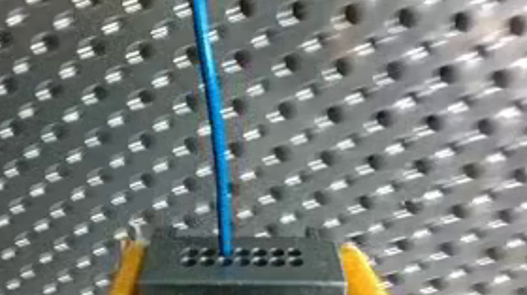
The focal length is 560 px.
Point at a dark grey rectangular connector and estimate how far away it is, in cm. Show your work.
Pixel: (277, 282)
Edge pixels: (140, 276), (343, 281)
Span in the image = sqrt((343 - 140)^2 + (281 - 276)^2) = 203 px
Real span: about 4.0 cm
Depth = focal length * real span / span in the image = 560 * 4.0 / 203 = 11.0 cm
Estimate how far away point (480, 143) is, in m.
0.232
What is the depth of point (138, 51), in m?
0.233
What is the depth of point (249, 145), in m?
0.245
